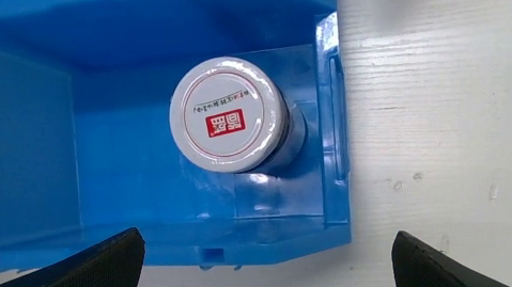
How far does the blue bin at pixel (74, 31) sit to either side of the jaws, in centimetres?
left: 12.4
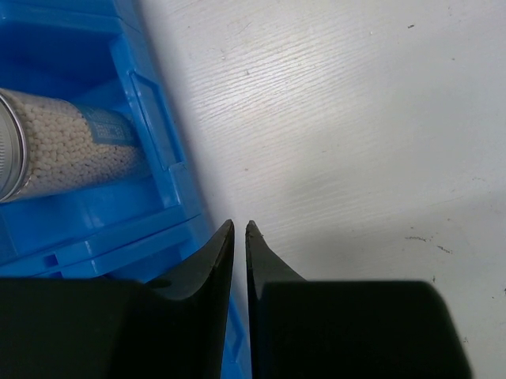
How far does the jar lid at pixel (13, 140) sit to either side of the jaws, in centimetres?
left: 10.0
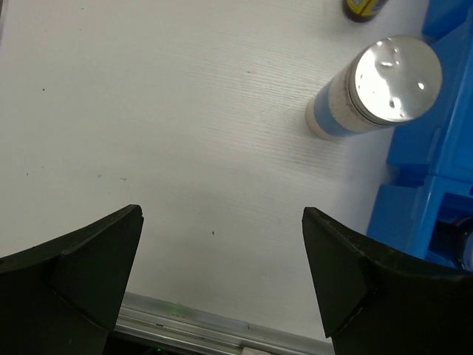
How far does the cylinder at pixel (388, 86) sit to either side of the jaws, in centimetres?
right: 10.8
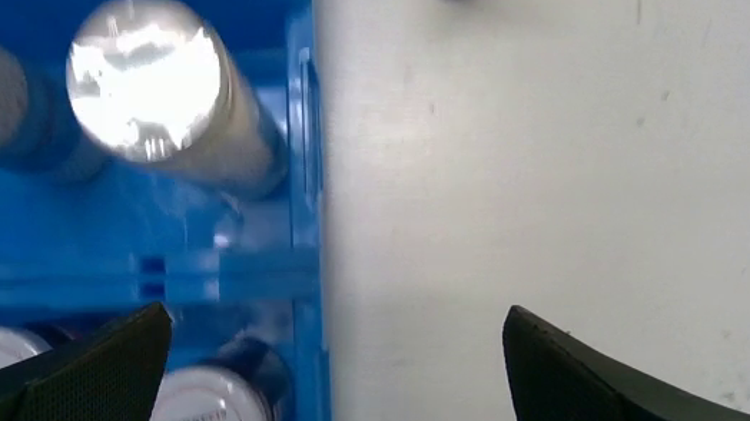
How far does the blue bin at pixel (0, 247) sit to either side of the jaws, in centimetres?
left: 22.1
